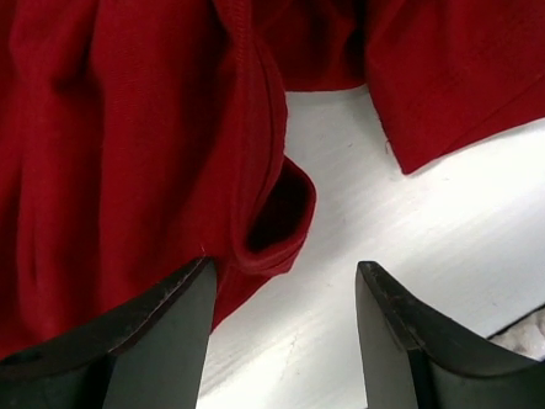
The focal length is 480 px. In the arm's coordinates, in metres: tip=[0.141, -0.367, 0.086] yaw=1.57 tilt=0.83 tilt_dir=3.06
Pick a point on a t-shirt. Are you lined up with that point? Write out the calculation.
T-shirt: pixel (106, 59)
Spot straight below the gripper: (280, 261)
Gap right in the picture ≈ -0.052 m
Gap up in the picture ≈ 0.063 m
Picture right, in the arm's axes = (cos(yaw), sin(yaw)) = (cos(1.57), sin(1.57)) = (0.001, 1.000)
Picture up, in the arm's axes = (-sin(yaw), cos(yaw)) = (-1.000, 0.001)
Move = gap right × picture right + gap up × picture up = -0.052 × (0.001, 1.000) + 0.063 × (-1.000, 0.001) = (-0.063, -0.052) m
Target = tip + move = (0.141, -0.367) + (-0.063, -0.052) = (0.078, -0.419) m
Length of the move = √((-0.063)² + (-0.052)²) = 0.082 m
Lined up (within 0.02 m)? 0.082 ≥ 0.02, so no
